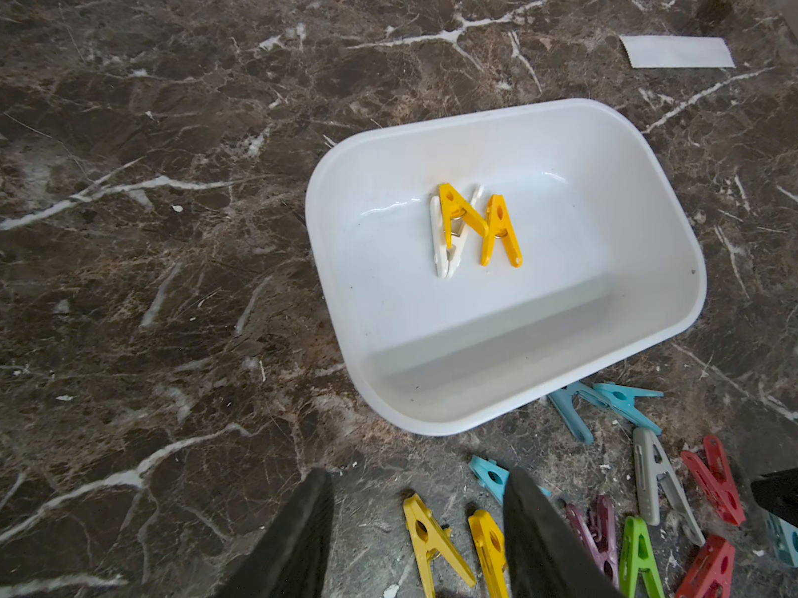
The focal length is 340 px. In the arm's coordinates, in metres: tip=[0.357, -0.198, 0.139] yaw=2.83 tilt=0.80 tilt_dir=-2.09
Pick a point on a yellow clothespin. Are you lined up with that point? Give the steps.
Yellow clothespin: pixel (429, 538)
Where the gripper would land, going straight down: (374, 447)
Offset right in the picture: about 0.033 m
Offset up in the picture: about -0.046 m
Picture right, in the arm's axes = (cos(yaw), sin(yaw)) = (cos(2.83), sin(2.83)) = (-0.952, 0.307)
Picture up, in the arm's axes = (-sin(yaw), cos(yaw)) = (-0.307, -0.952)
Move = offset right * picture right + offset up * picture up = 0.033 * (-0.952, 0.307) + (-0.046) * (-0.307, -0.952) = (-0.017, 0.054) m
New position = tip + move = (0.357, -0.198) + (-0.017, 0.054) = (0.340, -0.144) m
Distance to move = sqrt((-0.017)^2 + 0.054^2) = 0.057 m
Lined up (within 0.02 m)? 0.057 >= 0.02, so no
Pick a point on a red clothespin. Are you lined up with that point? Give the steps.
Red clothespin: pixel (715, 480)
Where the gripper would land, going straight down: (374, 447)
Offset right in the picture: about 0.250 m
Offset up in the picture: about -0.026 m
Picture right, in the arm's axes = (cos(yaw), sin(yaw)) = (cos(2.83), sin(2.83)) = (-0.952, 0.307)
Picture up, in the arm's axes = (-sin(yaw), cos(yaw)) = (-0.307, -0.952)
Move = offset right * picture right + offset up * picture up = 0.250 * (-0.952, 0.307) + (-0.026) * (-0.307, -0.952) = (-0.230, 0.102) m
New position = tip + move = (0.357, -0.198) + (-0.230, 0.102) = (0.127, -0.096) m
Distance to move = sqrt((-0.230)^2 + 0.102^2) = 0.252 m
Lined up (within 0.02 m)? 0.252 >= 0.02, so no
